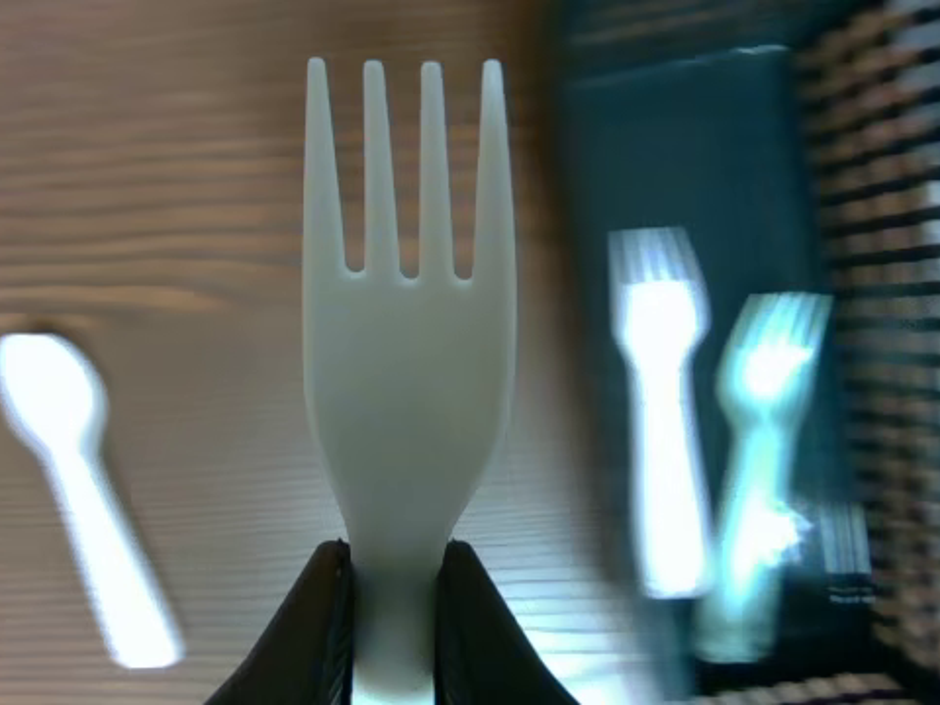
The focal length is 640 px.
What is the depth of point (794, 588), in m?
0.276
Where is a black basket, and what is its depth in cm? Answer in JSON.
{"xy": [780, 124], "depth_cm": 26.1}
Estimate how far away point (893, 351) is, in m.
0.229
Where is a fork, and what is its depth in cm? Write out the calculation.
Pixel: (658, 294)
Edges: (652, 230), (686, 596)
Size in the image = √((686 − 652)² + (596 − 230)²) = 368 px
Actual size ≈ 16.1 cm
Distance from the camera = focal length × actual size / size in the image = 640 × 16.1 / 368 = 28.0 cm
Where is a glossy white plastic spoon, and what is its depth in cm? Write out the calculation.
Pixel: (49, 384)
Edges: (24, 333), (171, 664)
Size in the image = √((171 − 24)² + (664 − 333)²) = 362 px
Actual size ≈ 16.7 cm
Distance from the camera = focal length × actual size / size in the image = 640 × 16.7 / 362 = 29.5 cm
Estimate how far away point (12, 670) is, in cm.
29.8
